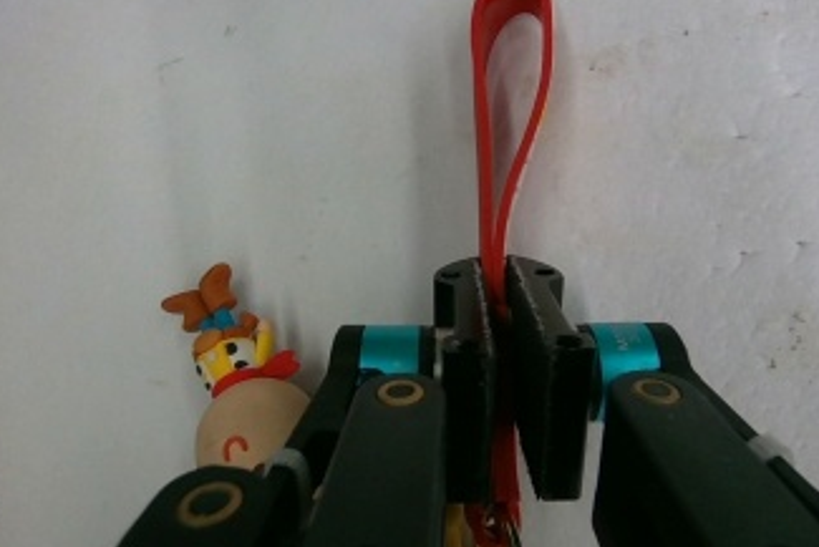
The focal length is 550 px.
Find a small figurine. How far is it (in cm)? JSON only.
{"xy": [260, 404], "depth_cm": 9.8}
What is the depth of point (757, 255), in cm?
10.8
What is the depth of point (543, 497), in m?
0.077
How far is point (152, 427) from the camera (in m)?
0.118
